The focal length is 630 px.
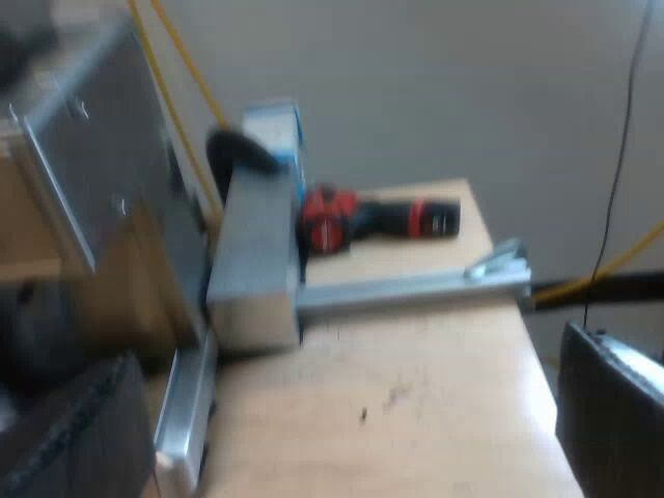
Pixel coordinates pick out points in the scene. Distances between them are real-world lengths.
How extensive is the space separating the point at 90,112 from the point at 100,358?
0.250m

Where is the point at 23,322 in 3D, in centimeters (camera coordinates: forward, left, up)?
(50.9, 25.3, -4.9)

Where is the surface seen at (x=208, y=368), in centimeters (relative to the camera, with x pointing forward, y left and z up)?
(56.7, 11.9, -9.7)

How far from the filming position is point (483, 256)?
66.0cm

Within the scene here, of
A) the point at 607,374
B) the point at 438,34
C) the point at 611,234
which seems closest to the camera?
the point at 607,374

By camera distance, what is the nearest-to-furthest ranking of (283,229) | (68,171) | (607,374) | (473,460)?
(607,374) < (68,171) < (473,460) < (283,229)

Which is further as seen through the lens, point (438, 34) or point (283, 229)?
point (438, 34)

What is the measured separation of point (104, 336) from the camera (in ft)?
1.834

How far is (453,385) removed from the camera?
568 mm

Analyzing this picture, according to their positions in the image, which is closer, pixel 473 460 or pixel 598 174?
pixel 473 460

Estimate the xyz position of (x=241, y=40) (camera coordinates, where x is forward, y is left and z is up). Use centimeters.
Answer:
(119.3, 18.7, 41.1)

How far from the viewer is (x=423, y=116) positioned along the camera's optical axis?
1.272 metres

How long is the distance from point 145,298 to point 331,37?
799 mm

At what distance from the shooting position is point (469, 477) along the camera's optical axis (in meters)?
0.489

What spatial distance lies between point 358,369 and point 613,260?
41.51 inches

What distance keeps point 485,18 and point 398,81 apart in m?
0.190

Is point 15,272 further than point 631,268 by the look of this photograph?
No

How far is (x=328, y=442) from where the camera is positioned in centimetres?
53.4

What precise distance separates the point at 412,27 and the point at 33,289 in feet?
2.895

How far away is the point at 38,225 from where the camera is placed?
36.5 cm

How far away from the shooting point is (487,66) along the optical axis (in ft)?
3.957

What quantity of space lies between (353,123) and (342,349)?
2.479 feet

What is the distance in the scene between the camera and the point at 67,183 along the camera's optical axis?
1.213 feet
